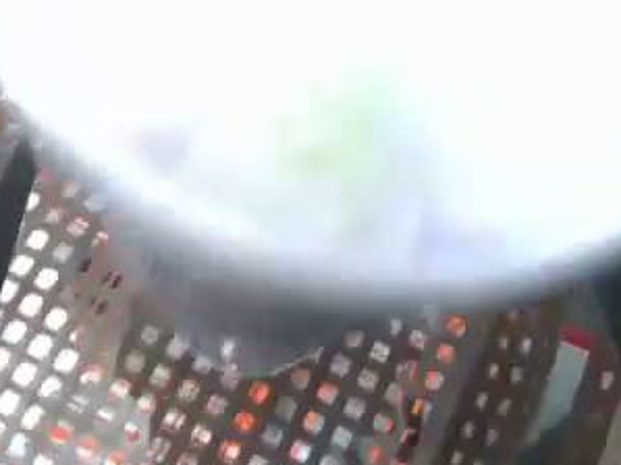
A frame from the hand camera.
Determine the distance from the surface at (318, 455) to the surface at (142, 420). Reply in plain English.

approx 6.1 centimeters

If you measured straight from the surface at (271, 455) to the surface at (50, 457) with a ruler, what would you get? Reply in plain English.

approx 7.5 centimeters

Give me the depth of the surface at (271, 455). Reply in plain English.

Somewhere near 23.2 centimeters.

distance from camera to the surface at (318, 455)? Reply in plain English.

It's roughly 23.4 centimeters from the lens.

